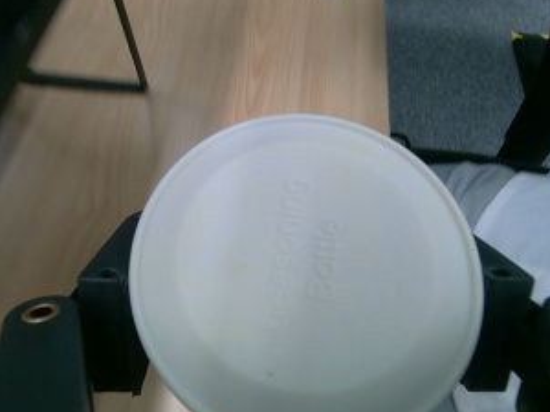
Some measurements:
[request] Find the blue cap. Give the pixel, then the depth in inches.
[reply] This photo doesn't show any blue cap.
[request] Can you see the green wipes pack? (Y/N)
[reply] N
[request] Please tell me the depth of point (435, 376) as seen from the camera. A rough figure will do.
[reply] 3 inches
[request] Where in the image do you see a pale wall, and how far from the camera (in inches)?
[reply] I can't spot any pale wall.
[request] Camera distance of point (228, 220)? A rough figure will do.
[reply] 3 inches
